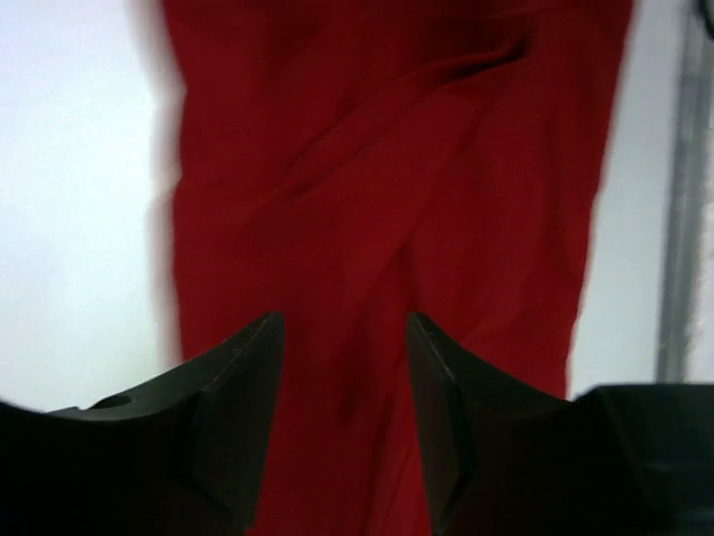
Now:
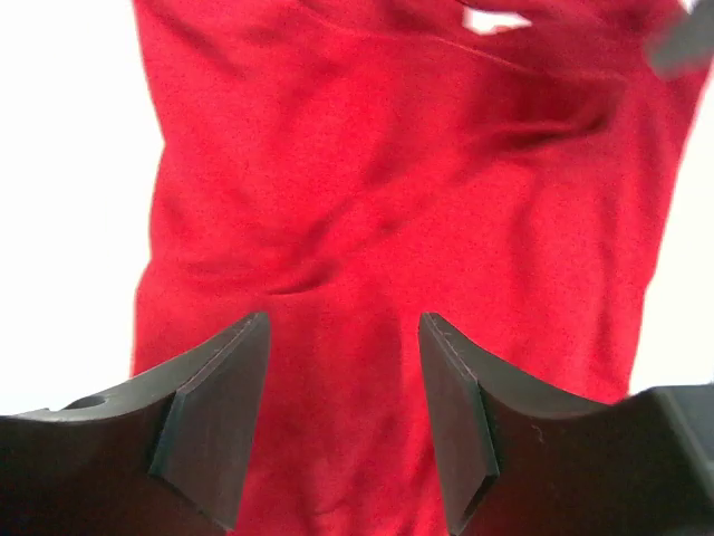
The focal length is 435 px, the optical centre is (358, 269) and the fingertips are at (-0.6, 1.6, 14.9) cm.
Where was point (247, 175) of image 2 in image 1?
[248, 112]
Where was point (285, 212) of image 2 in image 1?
[277, 143]
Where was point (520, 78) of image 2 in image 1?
[451, 16]
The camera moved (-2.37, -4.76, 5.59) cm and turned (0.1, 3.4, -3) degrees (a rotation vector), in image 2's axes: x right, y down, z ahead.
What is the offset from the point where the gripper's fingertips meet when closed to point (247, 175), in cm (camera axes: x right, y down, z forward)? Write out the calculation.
Match in image 1: (248, 112)
Lens distortion: small
Corrected for the turn = (248, 112) rotated by (-0.1, -3.4, 3) degrees = (229, 104)
Parallax in y = 104 − 175 = -71 px
Pixels from centre = 104 − 269 = -165 px
Depth = (focal length × move down − pixels from centre × move ahead) / parallax = (435 × (-4.76) − (-165) × 5.59) / (-71) = (-2070.6 − (-922.35)) / (-71) = -1148.25 / (-71) = 16.2 cm
Right of the camera = (x − centre x) × depth / focal length = (247 − 358) × 16.2 / 435 = -4.1 cm
Down from the camera = (y − centre y) × depth / focal length = (175 − 269) × 16.2 / 435 = -3.5 cm
From the fingertips = (right, down, depth) − fingertips = (-4.1, -3.5, 16.2) − (-0.6, 1.6, 14.9) = (-3.5, -5.1, 1.3) cm
Would closing now pinch that exact spot? no
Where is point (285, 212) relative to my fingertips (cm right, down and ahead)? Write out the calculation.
Match in image 1: (277, 143)
Lens distortion: small
Corrected for the turn = (277, 143) rotated by (-0.1, -3.4, 3) degrees = (257, 137)
Parallax in y = 137 − 212 = -75 px
Pixels from centre = 137 − 269 = -132 px
Depth = (focal length × move down − pixels from centre × move ahead) / parallax = (435 × (-4.76) − (-132) × 5.59) / (-75) = (-2070.6 − (-737.88)) / (-75) = -1332.72 / (-75) = 17.8 cm
Right of the camera = (x − centre x) × depth / focal length = (285 − 358) × 17.8 / 435 = -3.0 cm
Down from the camera = (y − centre y) × depth / focal length = (212 − 269) × 17.8 / 435 = -2.3 cm
From the fingertips = (right, down, depth) − fingertips = (-3.0, -2.3, 17.8) − (-0.6, 1.6, 14.9) = (-2.4, -3.9, 2.9) cm
Would closing now pinch that exact spot? no
